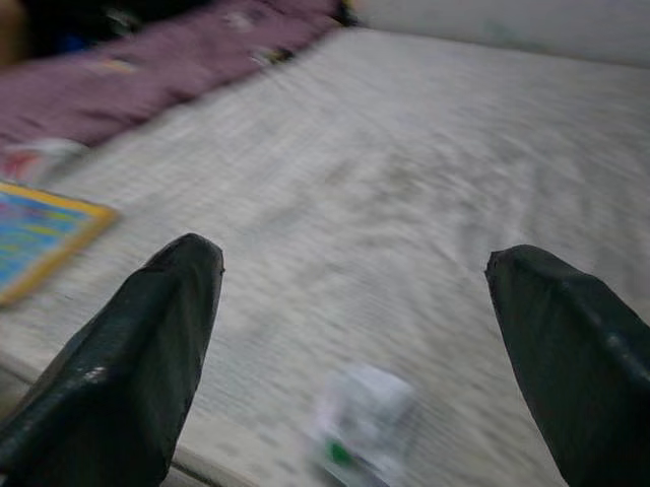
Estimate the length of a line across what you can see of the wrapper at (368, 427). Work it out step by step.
True size ≈ 6.3 cm
Opposite edges: (311, 416), (400, 434)
Apparent size = √((400 − 311)² + (434 − 416)²) = 91 px
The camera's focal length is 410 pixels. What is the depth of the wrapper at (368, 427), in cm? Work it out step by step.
Distance from the camera = focal length × true size ÷ apparent size = 410 × 6.3 ÷ 91 = 28.4 cm
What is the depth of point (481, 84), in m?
0.906
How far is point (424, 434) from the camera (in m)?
0.287
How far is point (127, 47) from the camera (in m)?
0.985
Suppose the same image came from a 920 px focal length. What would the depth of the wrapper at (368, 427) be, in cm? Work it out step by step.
Distance from the camera = focal length × true size ÷ apparent size = 920 × 6.3 ÷ 91 = 63.7 cm
